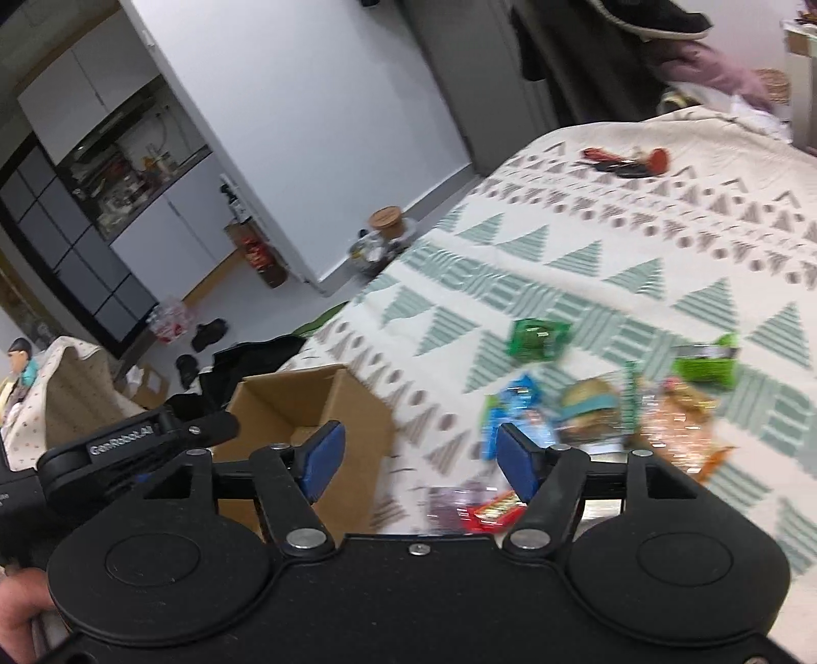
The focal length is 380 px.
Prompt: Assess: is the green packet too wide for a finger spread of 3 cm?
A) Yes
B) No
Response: A

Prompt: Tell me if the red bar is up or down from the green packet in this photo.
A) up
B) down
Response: B

